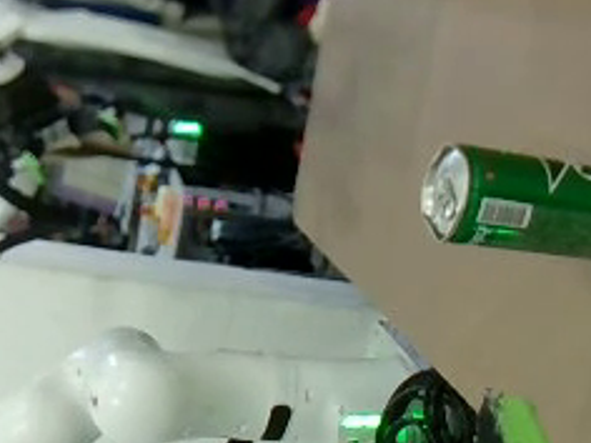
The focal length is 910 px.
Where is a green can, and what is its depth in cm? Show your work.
Position in the image: (484, 198)
Edges: (536, 250), (550, 158)
Apparent span = √((550 − 536)² + (250 − 158)²) = 93 px
Physical span ≈ 4.8 cm
Depth = focal length × physical span / apparent span = 910 × 4.8 / 93 = 47.0 cm
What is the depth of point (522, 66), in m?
0.643
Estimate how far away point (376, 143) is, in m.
0.938
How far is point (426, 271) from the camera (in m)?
0.760
